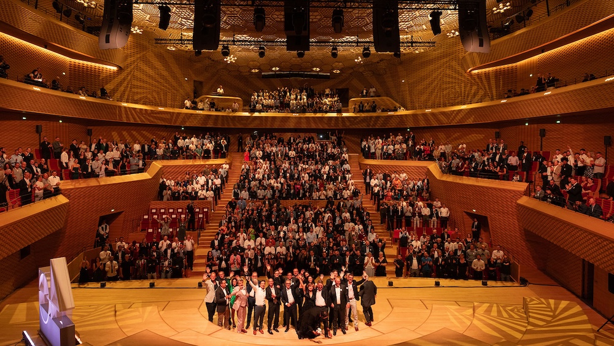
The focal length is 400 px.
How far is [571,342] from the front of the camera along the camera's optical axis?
22.1 feet

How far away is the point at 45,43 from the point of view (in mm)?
15359

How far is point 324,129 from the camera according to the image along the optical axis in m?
26.1

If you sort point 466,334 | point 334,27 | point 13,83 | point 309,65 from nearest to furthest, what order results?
point 466,334, point 334,27, point 13,83, point 309,65

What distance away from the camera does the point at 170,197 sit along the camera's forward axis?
56.0 ft

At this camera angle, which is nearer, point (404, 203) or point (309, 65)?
point (404, 203)

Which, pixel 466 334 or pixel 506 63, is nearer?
pixel 466 334

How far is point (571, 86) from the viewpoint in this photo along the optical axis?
13.5 m

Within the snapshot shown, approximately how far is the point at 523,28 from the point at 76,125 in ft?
64.1

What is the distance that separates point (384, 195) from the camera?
16797mm

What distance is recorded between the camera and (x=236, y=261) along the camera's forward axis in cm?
1164

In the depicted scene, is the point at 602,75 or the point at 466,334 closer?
the point at 466,334

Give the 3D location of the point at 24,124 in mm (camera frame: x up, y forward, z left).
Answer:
(1812, 14977, 10606)

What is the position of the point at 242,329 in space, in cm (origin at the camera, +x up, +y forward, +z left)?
(-332, 848, 137)

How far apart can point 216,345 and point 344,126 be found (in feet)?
61.7

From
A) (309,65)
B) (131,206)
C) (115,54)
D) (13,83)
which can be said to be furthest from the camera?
(309,65)

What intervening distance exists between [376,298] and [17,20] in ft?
47.4

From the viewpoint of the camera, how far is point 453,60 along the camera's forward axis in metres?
21.1

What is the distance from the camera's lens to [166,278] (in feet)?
39.9

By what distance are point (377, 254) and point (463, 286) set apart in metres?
2.63

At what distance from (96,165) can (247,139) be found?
36.8 feet

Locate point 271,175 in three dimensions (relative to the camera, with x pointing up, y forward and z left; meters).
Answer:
(-0.10, 17.73, 1.60)

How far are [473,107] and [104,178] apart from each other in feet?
53.9
